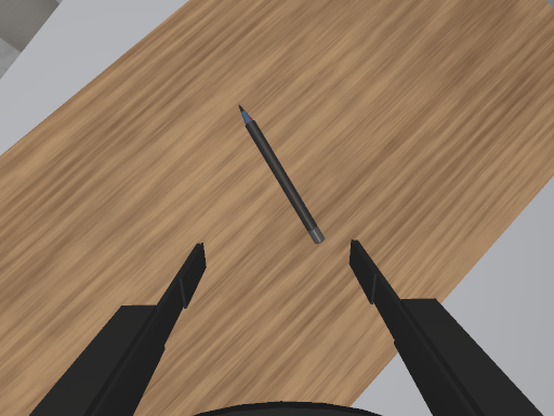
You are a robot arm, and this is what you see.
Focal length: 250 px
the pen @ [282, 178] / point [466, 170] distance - 15.4 centimetres.
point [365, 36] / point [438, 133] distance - 9.9 centimetres.
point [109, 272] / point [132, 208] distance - 4.7 centimetres.
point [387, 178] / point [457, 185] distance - 5.9 centimetres.
